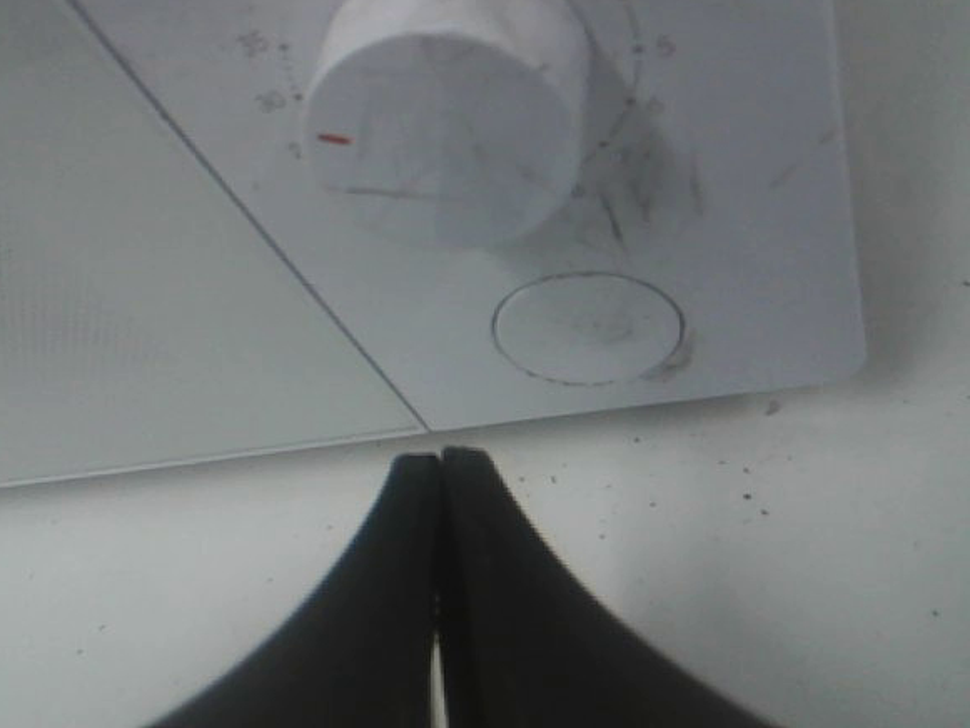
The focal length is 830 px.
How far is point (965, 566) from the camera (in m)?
0.15
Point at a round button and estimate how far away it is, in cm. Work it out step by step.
Pixel: (586, 329)
Endpoints: (493, 328), (685, 328)
Apparent span = 685 − 493 = 192 px
Physical span ≈ 3.6 cm
Depth = focal length × physical span / apparent span = 830 × 3.6 / 192 = 15.6 cm
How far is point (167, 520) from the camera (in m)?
0.24
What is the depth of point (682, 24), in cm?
10.8
